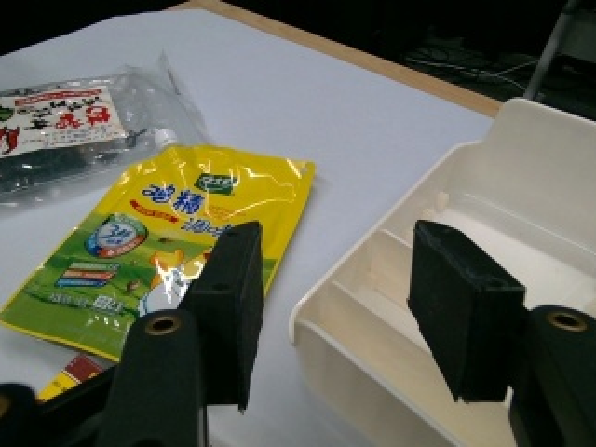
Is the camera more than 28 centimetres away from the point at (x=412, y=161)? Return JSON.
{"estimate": true}
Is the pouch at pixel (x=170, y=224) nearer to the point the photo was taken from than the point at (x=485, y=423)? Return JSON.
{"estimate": false}
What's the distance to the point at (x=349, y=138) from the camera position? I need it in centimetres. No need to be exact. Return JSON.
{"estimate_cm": 40}
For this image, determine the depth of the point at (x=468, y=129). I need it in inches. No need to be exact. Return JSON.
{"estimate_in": 16}
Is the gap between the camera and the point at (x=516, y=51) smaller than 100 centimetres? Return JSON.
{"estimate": false}
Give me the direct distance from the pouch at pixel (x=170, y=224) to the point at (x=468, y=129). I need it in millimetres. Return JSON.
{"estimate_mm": 306}
